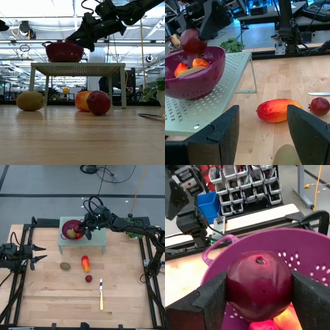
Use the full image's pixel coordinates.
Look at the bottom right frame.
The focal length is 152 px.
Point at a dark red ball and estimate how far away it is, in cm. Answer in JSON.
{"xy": [259, 284], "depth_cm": 8.8}
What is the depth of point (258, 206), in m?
2.223
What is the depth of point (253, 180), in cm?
203.6
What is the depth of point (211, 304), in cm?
6.7
